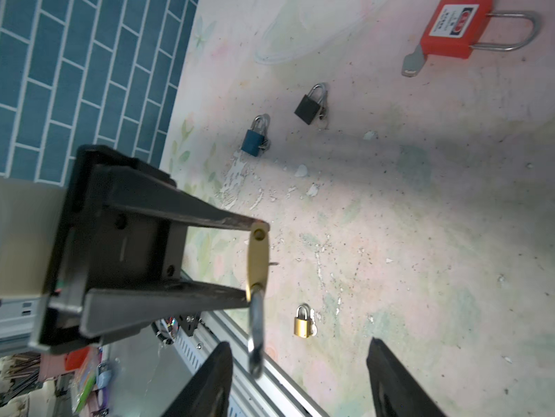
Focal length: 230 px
The blue padlock at <253, 139> to the black padlock at <308, 106>, how far?
Answer:
109 mm
Report the depth value at the blue padlock at <253, 139>.
Answer:
394 mm
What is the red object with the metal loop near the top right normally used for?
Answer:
It is a padlock, used to lock things shut so they can't be opened without the key.
Range to pixel <55, 166>?
Answer:
584 mm
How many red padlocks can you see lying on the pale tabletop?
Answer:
Just one.
how about the black padlock at <308, 106>, is it farther than 400 mm from the camera
Reply YES or NO.
Answer:
NO
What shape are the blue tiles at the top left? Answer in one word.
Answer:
Rectangular.
